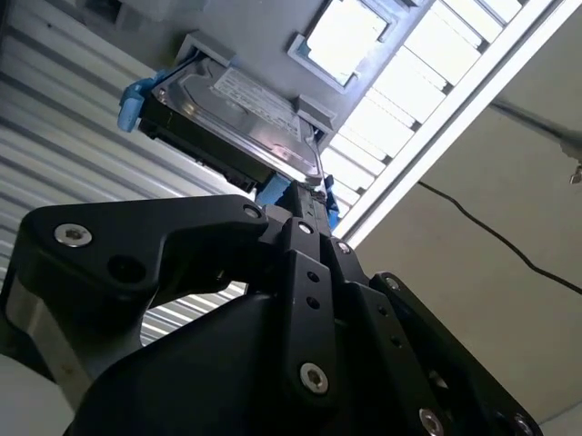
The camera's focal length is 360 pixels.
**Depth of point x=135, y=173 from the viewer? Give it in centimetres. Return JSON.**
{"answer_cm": 34}

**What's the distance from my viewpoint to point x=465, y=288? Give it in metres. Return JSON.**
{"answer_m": 1.24}

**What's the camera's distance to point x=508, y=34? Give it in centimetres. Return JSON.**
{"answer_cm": 28}

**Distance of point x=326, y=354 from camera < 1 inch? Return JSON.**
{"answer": false}

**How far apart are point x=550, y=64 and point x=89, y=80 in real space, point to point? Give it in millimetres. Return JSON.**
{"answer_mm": 922}

